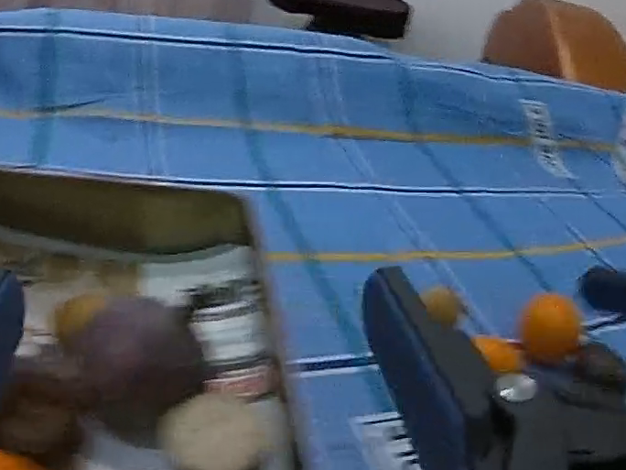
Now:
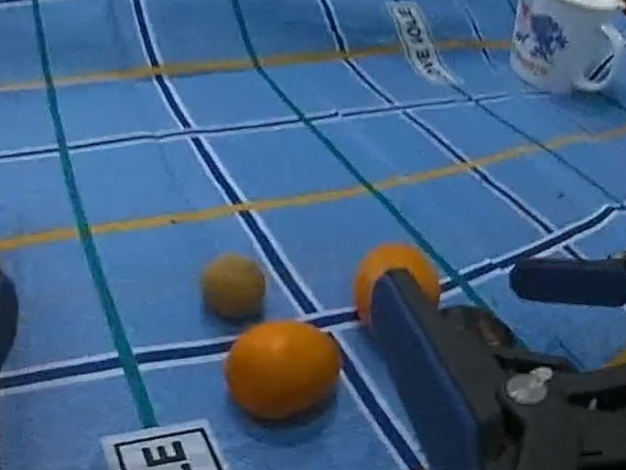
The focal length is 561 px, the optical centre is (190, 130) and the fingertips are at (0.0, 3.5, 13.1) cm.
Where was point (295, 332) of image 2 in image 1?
[500, 344]
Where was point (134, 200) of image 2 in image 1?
[341, 237]
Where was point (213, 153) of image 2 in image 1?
[396, 208]
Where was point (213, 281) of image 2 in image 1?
[426, 305]
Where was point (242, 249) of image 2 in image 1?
[432, 287]
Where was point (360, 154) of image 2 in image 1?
[505, 225]
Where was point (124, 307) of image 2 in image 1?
[352, 320]
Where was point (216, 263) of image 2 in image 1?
[429, 292]
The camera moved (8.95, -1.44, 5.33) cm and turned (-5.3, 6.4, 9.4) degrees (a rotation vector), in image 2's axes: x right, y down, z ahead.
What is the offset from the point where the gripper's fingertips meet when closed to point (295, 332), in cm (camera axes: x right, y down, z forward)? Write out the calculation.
Match in image 1: (500, 344)
Lens distortion: too large to triangulate
Depth by eye ≈ 17.7 cm
Right of the camera ≈ 3.5 cm
Down from the camera ≈ 6.8 cm
Offset = (right, down, depth) - fingertips = (3.5, 6.8, 17.7) - (0.0, 3.5, 13.1) = (3.5, 3.3, 4.6) cm
Between the fingers? no
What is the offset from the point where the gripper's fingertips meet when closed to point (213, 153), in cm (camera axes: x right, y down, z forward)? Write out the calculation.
Match in image 1: (396, 208)
Lens distortion: too large to triangulate
Depth by eye ≈ 32.3 cm
Right of the camera = (x - centre x) * depth / focal length = (213 - 190) * 32.3 / 561 = 1.3 cm
Down from the camera = (y - centre y) * depth / focal length = (153 - 130) * 32.3 / 561 = 1.3 cm
Offset = (right, down, depth) - fingertips = (1.3, 1.3, 32.3) - (0.0, 3.5, 13.1) = (1.3, -2.2, 19.2) cm
Between the fingers? no
